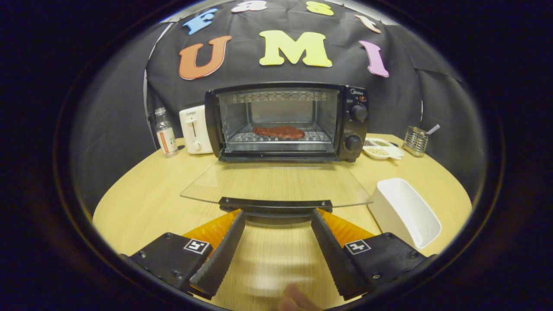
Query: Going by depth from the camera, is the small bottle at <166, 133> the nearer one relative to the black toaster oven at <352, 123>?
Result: no
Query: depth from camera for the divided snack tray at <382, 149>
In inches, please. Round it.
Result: Estimated at 14 inches.
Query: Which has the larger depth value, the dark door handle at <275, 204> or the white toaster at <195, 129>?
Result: I'd go with the white toaster.
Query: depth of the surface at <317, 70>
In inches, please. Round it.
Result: Around 20 inches.
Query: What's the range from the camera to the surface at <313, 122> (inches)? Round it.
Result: It's about 19 inches away.
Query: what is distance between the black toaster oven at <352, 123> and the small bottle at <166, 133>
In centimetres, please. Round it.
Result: roughly 53 centimetres
